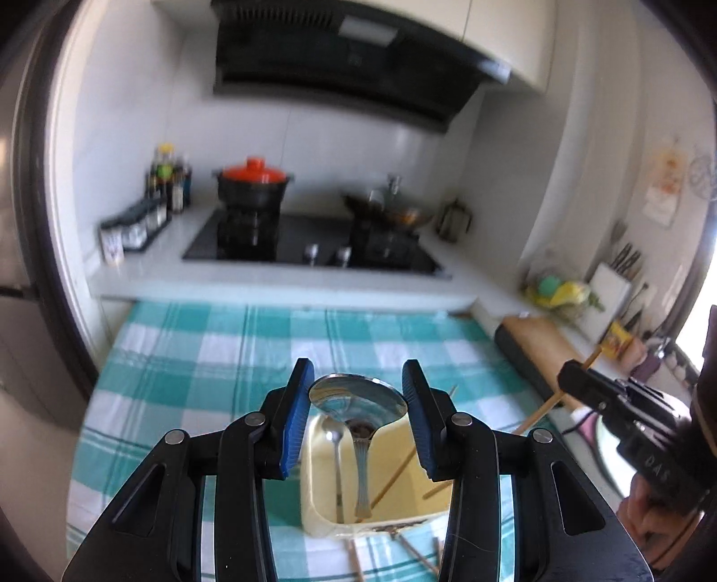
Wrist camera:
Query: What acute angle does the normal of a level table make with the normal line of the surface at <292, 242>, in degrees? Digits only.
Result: 2
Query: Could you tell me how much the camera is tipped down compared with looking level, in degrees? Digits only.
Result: 31
